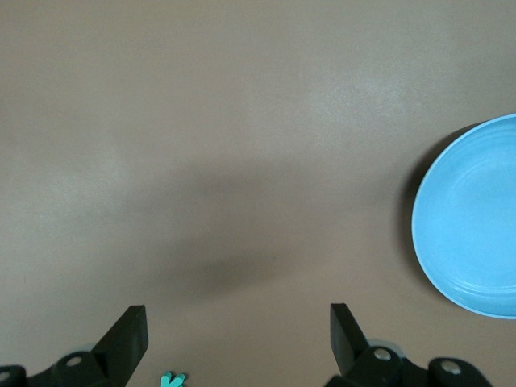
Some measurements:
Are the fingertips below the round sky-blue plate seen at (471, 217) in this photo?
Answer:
Yes
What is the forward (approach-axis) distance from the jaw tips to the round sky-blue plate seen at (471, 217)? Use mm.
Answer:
Approx. 148 mm
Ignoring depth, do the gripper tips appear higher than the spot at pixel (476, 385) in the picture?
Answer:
Yes
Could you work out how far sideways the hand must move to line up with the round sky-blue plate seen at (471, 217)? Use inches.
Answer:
Right: 8.8 in
